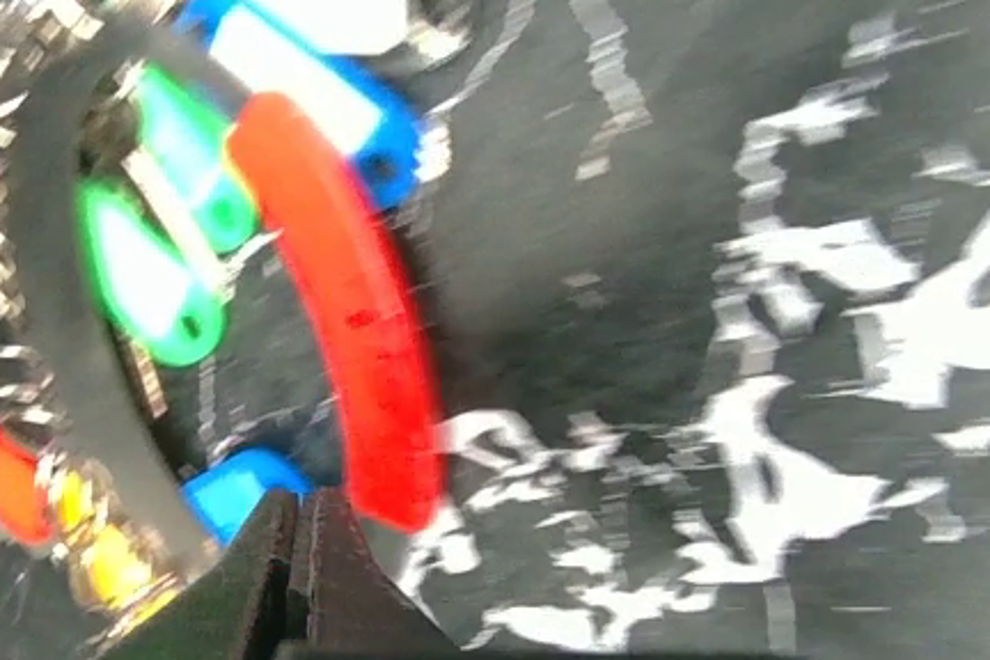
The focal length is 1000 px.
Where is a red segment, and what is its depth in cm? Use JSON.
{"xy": [340, 257], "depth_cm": 16.8}
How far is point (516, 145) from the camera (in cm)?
16.0
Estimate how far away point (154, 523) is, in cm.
21.8
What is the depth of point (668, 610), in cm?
17.2
